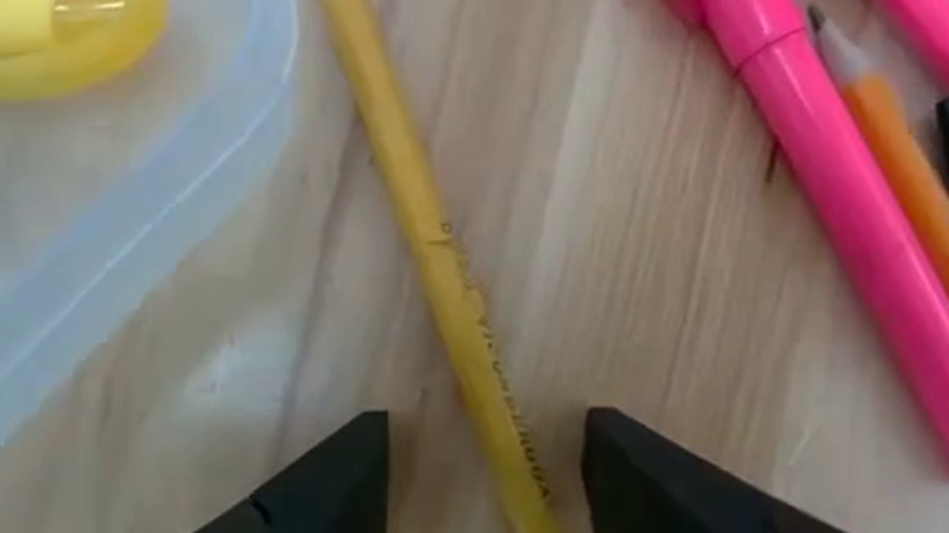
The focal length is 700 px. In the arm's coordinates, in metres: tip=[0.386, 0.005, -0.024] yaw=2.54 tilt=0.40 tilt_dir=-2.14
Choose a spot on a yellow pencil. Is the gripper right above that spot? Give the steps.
Yellow pencil: pixel (458, 308)
Going straight down, the gripper lands at: (492, 446)
Error right in the image ≈ -0.006 m
Error up in the image ≈ 0.020 m
Image right, in the arm's axes = (cos(yaw), sin(yaw)) = (cos(2.54), sin(2.54)) = (-0.824, 0.566)
Image up, in the arm's axes = (-sin(yaw), cos(yaw)) = (-0.566, -0.824)
Move = error right × image right + error up × image up = -0.006 × (-0.824, 0.566) + 0.020 × (-0.566, -0.824) = (-0.006, -0.020) m
New position = tip + move = (0.386, 0.005) + (-0.006, -0.020) = (0.380, -0.015) m
Distance to move = √((-0.006)² + (-0.020)²) = 0.021 m
Lined up (within 0.02 m)? 0.021 ≥ 0.02, so no
